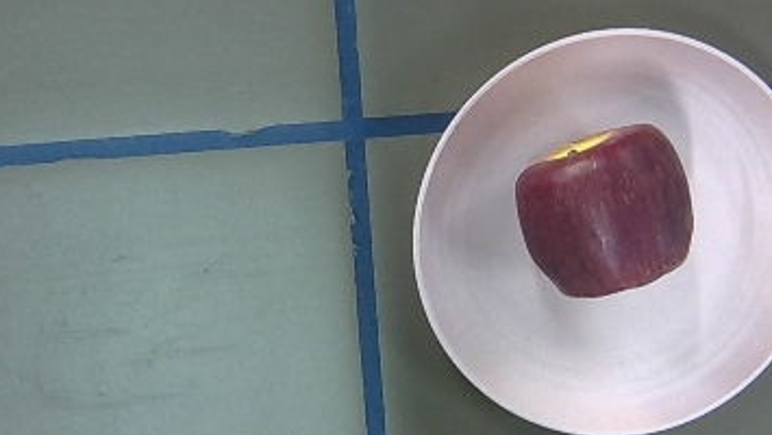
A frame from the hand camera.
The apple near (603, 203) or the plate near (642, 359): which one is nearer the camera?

the apple

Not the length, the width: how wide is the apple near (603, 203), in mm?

approx. 73 millimeters

